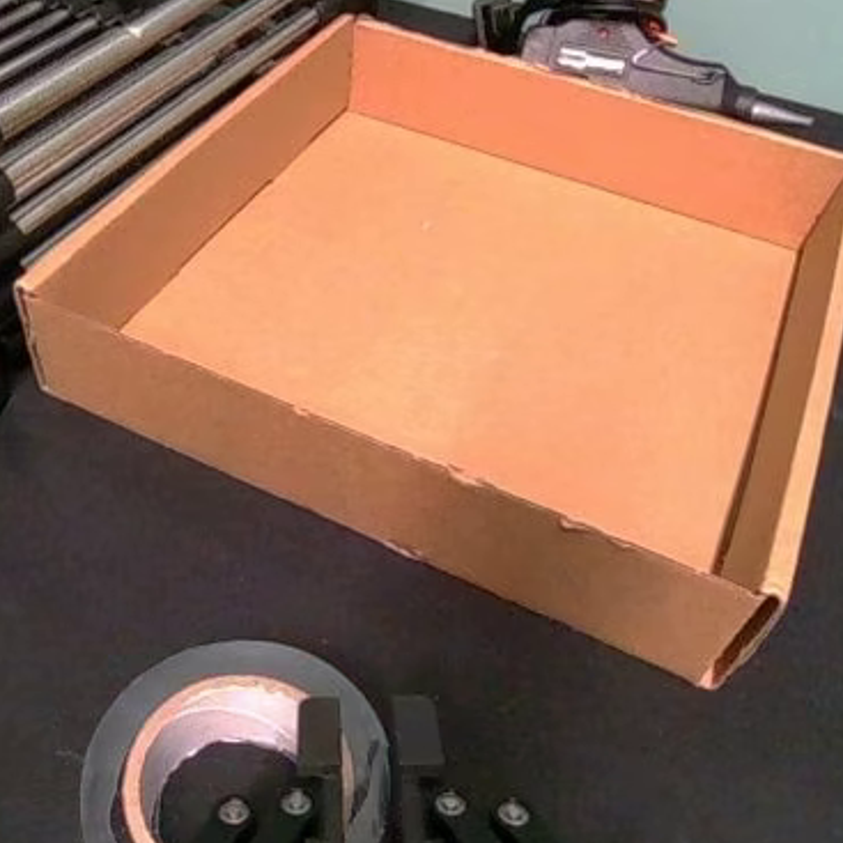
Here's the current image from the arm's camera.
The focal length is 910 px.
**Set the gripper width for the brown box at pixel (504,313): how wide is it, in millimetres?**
202 millimetres

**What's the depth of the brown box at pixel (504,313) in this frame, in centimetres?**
30.0 centimetres

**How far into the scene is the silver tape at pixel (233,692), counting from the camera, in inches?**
7.4 inches

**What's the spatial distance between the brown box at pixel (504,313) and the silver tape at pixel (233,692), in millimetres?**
166 millimetres

